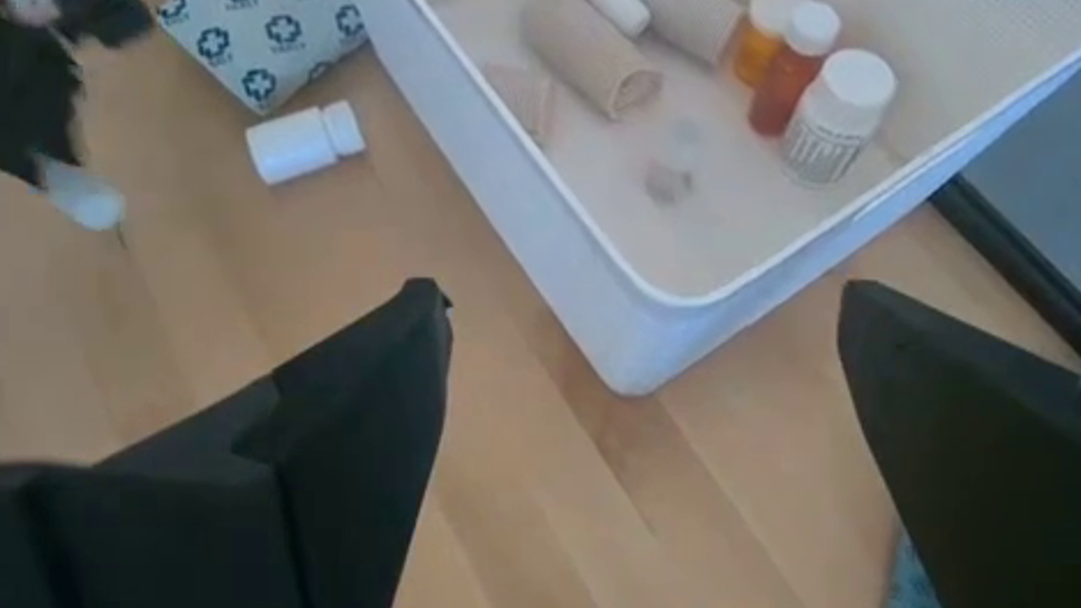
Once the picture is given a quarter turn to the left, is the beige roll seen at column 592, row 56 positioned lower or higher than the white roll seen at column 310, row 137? higher
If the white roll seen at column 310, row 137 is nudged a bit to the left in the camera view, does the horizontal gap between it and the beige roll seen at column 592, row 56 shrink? no
